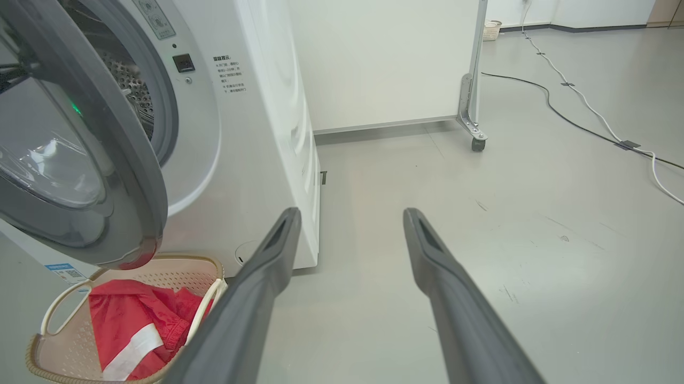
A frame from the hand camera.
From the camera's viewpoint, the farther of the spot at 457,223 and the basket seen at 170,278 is the spot at 457,223.
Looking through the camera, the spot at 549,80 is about 138.8 cm away.
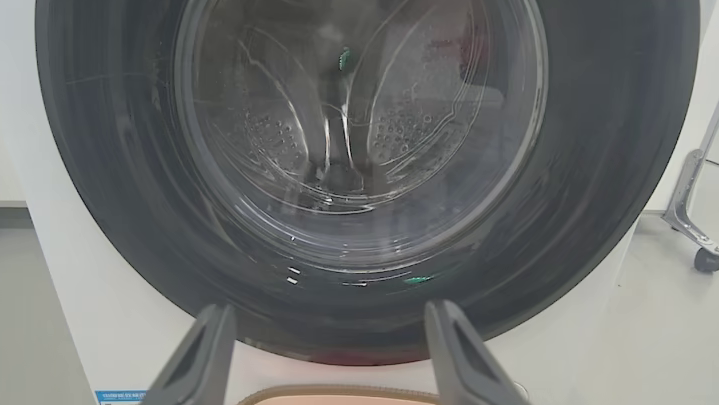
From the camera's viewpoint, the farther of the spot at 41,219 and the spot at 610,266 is the spot at 610,266.
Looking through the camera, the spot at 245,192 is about 46.2 cm away.
